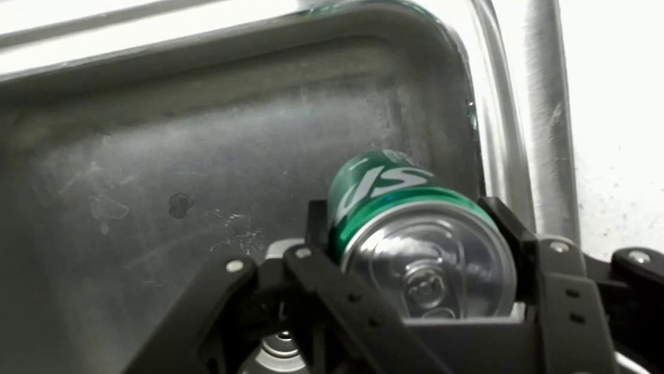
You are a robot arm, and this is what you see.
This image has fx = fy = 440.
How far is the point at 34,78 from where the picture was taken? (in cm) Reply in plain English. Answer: In camera coordinates, the point at 34,78 has a depth of 25.8 cm.
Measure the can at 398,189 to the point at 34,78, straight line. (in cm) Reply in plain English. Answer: The distance of the can at 398,189 from the point at 34,78 is about 24.0 cm.
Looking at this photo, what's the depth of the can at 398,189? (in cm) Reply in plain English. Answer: Seen from the camera, the can at 398,189 lies at a depth of 14.7 cm.
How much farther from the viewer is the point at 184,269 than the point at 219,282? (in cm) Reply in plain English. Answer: In this image, the point at 184,269 is behind the point at 219,282 by roughly 29.9 cm.
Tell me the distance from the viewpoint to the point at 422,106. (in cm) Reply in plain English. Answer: The point at 422,106 sits 34.5 cm from the camera.
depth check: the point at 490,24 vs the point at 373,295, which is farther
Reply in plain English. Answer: Ranking the point at 490,24 and the point at 373,295 by depth, the farther comes out as the point at 490,24.
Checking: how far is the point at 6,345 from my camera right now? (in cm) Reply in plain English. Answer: In camera coordinates, the point at 6,345 has a depth of 33.1 cm.
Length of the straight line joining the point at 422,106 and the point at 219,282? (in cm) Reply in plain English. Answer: The Euclidean distance from the point at 422,106 to the point at 219,282 measures 27.1 cm.
